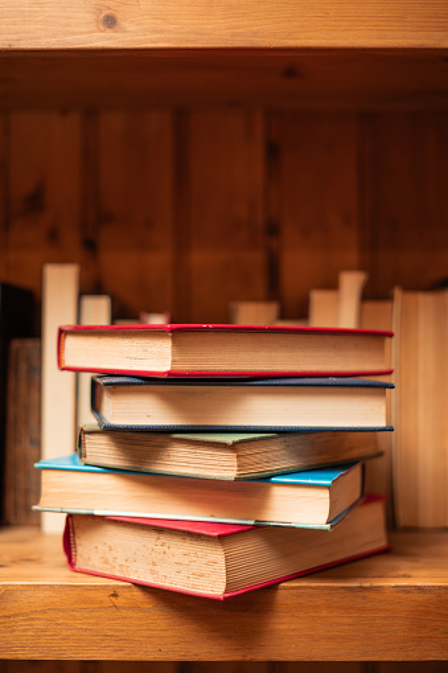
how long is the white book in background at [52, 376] Roughly 20.1 centimetres
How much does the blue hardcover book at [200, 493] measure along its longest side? Roughly 20.0 centimetres
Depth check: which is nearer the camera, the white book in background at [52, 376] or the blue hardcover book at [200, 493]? The blue hardcover book
